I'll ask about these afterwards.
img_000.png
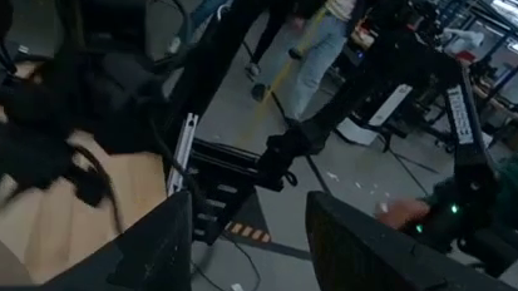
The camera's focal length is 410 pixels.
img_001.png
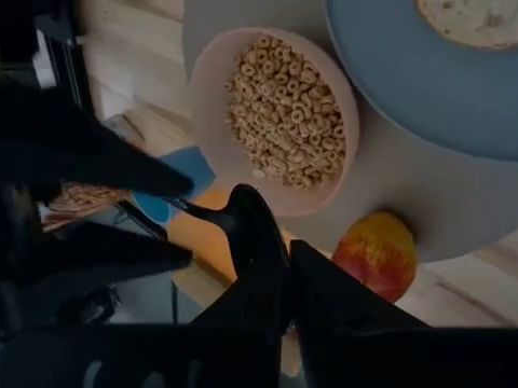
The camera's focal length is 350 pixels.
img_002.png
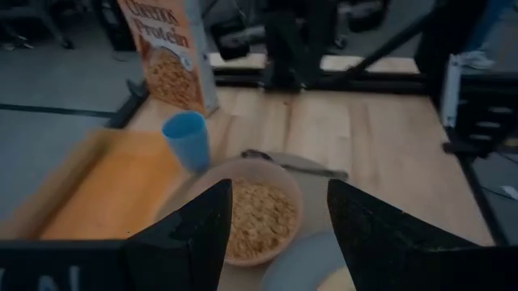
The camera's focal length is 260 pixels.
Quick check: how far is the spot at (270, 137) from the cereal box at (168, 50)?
29.6 cm
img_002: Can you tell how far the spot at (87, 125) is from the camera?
202.6 cm
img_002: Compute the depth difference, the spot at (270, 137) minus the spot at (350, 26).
28.9 cm
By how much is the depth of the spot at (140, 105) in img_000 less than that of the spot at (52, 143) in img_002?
155.0 cm
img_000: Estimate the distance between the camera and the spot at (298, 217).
272.8 cm
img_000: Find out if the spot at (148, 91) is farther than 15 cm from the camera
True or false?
True
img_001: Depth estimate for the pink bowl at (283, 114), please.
29.7 cm
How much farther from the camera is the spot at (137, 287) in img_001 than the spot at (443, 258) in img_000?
345.6 cm
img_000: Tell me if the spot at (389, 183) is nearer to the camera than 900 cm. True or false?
True
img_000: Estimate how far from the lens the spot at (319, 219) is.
9.7 cm
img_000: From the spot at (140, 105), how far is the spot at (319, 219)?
28.0 cm
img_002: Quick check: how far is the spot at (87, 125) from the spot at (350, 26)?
226.2 cm
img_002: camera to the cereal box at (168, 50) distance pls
57.4 cm
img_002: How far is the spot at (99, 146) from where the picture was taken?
55.6 cm
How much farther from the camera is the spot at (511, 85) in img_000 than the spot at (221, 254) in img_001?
445.1 cm
